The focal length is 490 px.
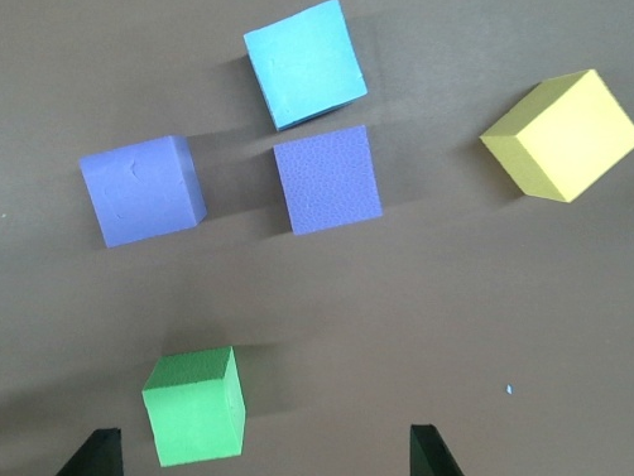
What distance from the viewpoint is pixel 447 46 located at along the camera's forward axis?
1.200 ft

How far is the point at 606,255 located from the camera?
15.89 inches

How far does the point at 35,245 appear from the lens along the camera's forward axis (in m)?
0.368

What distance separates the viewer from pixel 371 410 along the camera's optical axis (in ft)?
1.355

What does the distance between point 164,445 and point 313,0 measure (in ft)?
1.098

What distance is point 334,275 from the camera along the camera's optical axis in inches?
15.34

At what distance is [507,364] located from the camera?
414 mm

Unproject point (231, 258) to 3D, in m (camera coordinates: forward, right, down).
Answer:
(0.381, -0.067, 0.016)

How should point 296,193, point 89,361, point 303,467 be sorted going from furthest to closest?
1. point 303,467
2. point 89,361
3. point 296,193

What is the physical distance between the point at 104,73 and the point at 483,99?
28.0 cm

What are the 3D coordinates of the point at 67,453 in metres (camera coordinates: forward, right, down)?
(0.398, -0.212, 0.184)

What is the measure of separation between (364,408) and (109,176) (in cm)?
27.3

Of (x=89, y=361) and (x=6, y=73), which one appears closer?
(x=6, y=73)

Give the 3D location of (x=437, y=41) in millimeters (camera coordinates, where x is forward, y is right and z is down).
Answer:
(364, 88, -144)

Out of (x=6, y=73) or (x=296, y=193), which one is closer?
(x=296, y=193)

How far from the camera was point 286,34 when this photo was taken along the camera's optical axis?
0.302 metres

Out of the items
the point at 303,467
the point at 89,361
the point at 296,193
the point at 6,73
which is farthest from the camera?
the point at 303,467

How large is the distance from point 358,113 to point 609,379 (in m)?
0.314

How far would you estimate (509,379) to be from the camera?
1.367 ft

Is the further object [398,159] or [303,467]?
[303,467]

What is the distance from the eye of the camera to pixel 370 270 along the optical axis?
1.284 ft

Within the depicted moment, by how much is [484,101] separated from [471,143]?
32 mm

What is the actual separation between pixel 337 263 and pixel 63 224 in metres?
0.214
